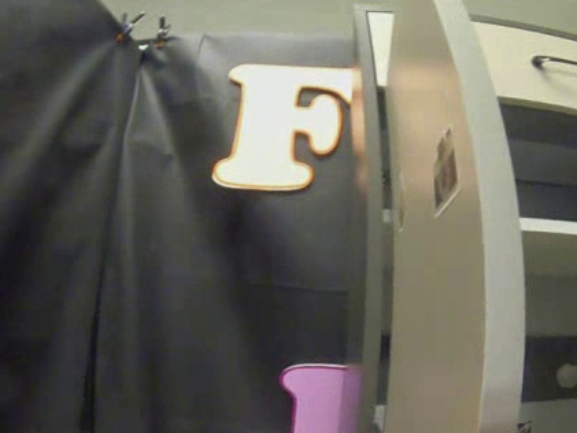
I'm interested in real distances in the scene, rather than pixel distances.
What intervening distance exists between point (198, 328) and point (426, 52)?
0.573 metres

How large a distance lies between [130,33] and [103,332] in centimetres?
65.9

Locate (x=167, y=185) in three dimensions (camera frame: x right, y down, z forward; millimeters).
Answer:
(-206, -64, 734)

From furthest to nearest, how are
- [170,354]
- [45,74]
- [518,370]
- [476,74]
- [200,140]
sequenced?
[200,140]
[170,354]
[45,74]
[476,74]
[518,370]

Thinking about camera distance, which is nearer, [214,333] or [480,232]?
[480,232]

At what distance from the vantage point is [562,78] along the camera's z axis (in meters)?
0.428

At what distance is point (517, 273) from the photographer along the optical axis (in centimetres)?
13.5

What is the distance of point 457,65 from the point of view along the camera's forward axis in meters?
0.169

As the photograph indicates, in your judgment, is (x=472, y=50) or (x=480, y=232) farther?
(x=472, y=50)

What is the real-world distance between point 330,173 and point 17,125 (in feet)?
1.557

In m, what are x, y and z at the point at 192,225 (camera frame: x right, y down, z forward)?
(-0.158, 0.015, 0.709)

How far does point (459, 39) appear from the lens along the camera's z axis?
176mm

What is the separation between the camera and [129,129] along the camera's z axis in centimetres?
74.2

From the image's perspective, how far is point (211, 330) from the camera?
0.652 metres

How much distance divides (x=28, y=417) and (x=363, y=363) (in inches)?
17.11

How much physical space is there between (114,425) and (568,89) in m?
0.818

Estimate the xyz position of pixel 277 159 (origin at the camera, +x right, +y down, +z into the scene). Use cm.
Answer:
(-1.7, -10.8, 72.3)

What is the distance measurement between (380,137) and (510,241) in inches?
12.54

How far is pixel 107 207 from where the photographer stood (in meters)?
0.649

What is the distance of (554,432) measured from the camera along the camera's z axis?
522mm

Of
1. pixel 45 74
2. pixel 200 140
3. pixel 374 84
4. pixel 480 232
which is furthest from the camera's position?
pixel 200 140

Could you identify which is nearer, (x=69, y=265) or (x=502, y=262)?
(x=502, y=262)

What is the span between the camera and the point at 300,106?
763mm
